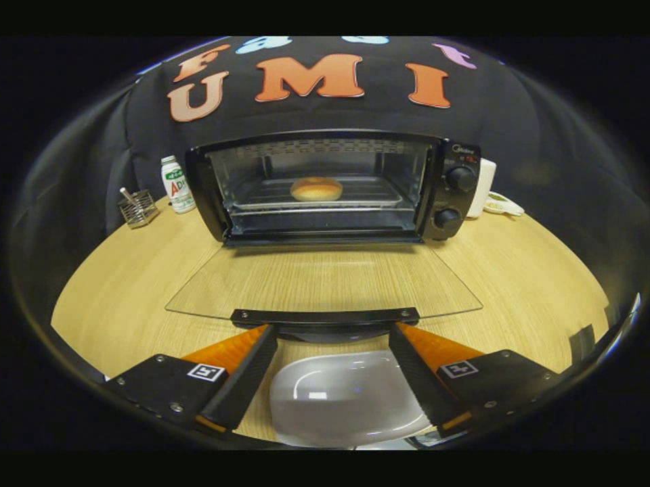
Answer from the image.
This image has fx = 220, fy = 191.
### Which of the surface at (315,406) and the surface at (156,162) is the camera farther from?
The surface at (156,162)

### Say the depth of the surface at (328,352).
18.8 centimetres

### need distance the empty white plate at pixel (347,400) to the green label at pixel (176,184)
60.8 centimetres

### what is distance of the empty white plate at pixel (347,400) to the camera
13.4 centimetres

